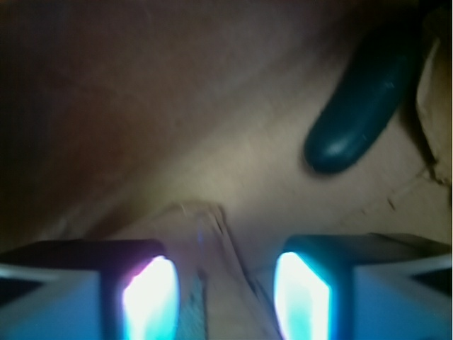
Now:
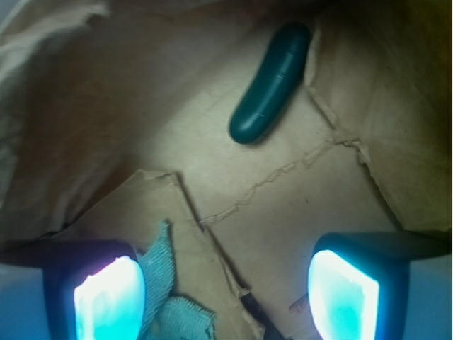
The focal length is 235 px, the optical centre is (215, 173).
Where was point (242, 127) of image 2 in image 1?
[330, 151]
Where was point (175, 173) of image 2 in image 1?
[217, 208]
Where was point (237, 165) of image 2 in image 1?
[305, 201]
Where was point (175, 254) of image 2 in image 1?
[209, 321]
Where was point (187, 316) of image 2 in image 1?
out of view
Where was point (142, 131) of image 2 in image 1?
[173, 146]
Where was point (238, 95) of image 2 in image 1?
[312, 108]
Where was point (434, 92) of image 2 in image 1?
out of view
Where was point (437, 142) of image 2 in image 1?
out of view
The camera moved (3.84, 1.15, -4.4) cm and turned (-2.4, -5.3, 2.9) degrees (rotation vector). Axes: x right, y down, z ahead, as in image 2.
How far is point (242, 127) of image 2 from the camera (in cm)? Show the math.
Same point in image 1: (330, 151)
Lens distortion: small
Without the rotation = (330, 151) rotated by (2.4, 5.3, -2.9) degrees = (357, 133)
Disparity in x = 357 − 242 = 115 px
Pixels from centre = 357 − 215 = 142 px
Depth = (focal length × move right − pixels from centre × move ahead) ÷ disparity = (235 × 3.84 − 142 × (-4.4)) ÷ 115 = (902.4 − (-624.8)) ÷ 115 = 1527.2 ÷ 115 = 13.3 cm
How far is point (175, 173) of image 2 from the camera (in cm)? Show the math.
Same point in image 1: (217, 208)
Lens distortion: small
Without the rotation = (217, 208) rotated by (2.4, 5.3, -2.9) degrees = (240, 197)
Disparity in x = 240 − 175 = 65 px
Pixels from centre = 240 − 215 = 25 px
Depth = (focal length × move right − pixels from centre × move ahead) ÷ disparity = (235 × 3.84 − 25 × (-4.4)) ÷ 65 = (902.4 − (-110)) ÷ 65 = 1012.4 ÷ 65 = 15.6 cm
